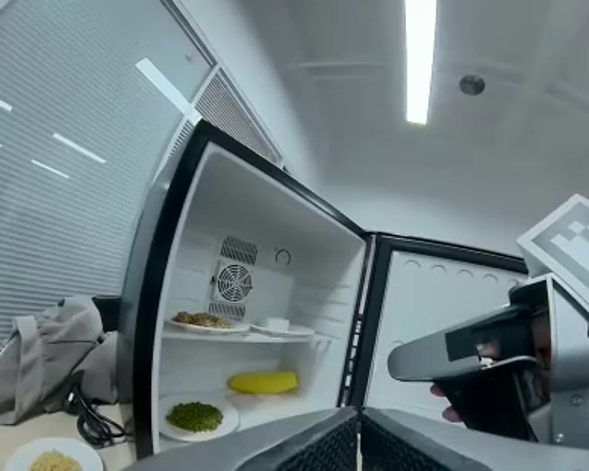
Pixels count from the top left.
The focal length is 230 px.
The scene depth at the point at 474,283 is 373 millimetres.
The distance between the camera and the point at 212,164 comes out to 317 millimetres.
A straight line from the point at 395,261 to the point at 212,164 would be 380 millimetres long.
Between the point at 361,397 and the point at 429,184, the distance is 2939 millimetres.
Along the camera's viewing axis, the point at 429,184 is 2641 millimetres out.
